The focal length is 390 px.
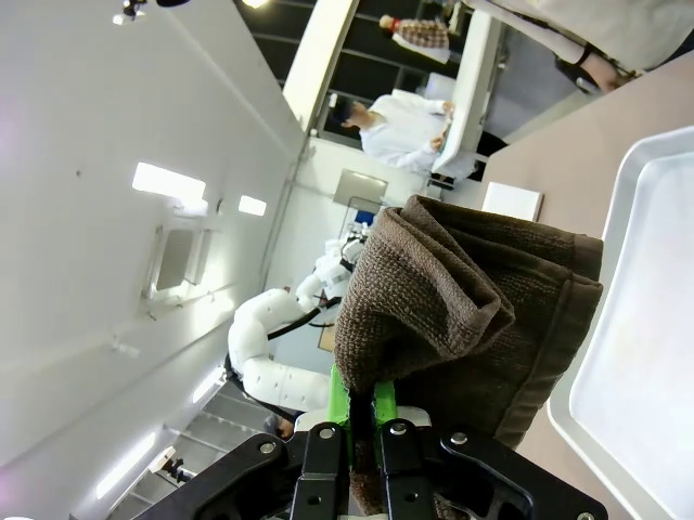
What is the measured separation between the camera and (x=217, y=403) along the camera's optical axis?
4553 millimetres

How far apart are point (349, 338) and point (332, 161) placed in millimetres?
6122

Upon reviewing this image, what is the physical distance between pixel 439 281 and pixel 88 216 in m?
2.304

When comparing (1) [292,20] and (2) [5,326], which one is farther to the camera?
(1) [292,20]

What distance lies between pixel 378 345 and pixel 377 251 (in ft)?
0.091

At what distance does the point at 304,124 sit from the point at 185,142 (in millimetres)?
3043

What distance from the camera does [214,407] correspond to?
4.450 meters

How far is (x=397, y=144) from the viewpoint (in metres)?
2.306

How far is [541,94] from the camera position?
2.767 meters

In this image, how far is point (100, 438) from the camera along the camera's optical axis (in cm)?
234.4

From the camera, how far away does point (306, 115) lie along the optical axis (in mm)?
5390

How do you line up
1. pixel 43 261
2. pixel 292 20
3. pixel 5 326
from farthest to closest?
pixel 292 20, pixel 43 261, pixel 5 326

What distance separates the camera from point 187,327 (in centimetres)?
360.8

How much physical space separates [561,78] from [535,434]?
2885 mm

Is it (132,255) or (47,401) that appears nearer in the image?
(47,401)

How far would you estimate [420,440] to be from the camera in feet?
0.318

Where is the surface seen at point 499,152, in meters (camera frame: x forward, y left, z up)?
(1.040, -0.432, 0.328)

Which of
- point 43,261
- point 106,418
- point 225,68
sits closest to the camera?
point 43,261

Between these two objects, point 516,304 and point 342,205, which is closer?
point 516,304

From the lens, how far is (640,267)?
14.08 inches

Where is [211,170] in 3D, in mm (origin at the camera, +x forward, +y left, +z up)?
(3285, 1187, 851)

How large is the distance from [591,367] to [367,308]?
41.4 cm

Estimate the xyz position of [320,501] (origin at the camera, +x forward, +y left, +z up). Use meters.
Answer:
(0.076, 0.006, -0.051)
